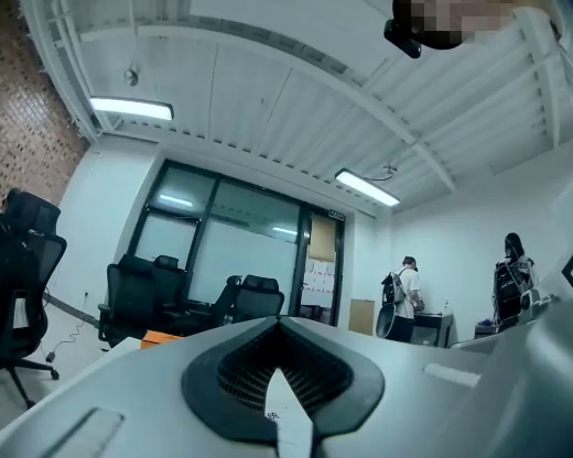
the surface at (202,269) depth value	7 feet
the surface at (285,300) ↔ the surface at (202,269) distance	4 feet
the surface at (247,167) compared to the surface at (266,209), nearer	the surface at (247,167)
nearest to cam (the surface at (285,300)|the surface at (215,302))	the surface at (215,302)
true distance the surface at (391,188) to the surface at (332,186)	3 feet
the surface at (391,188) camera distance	9 feet
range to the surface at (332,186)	10 feet
